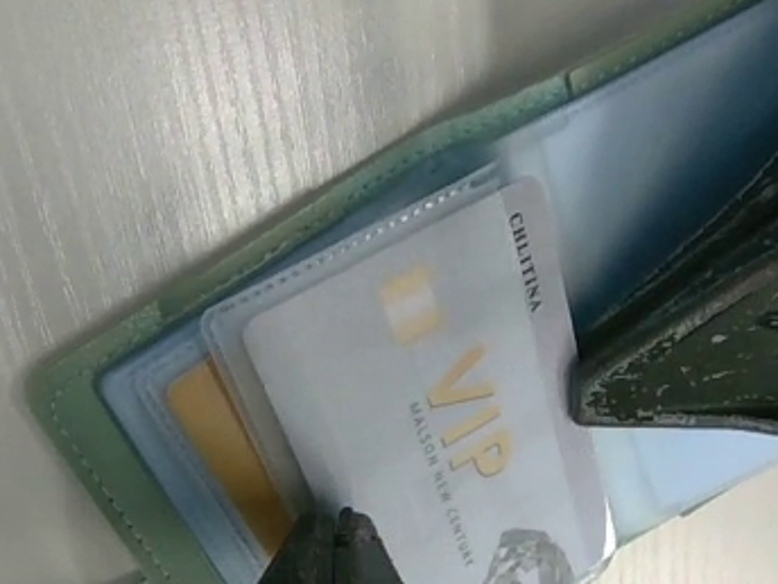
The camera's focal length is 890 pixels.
What sign is the card holder near (84,426)'s horizontal offset from centre if leftward counts as positive, positive or negative? Positive.
If you were moving the card holder near (84,426) instead, would you move it right or left, as the camera sees it, to put it dead centre? Right.
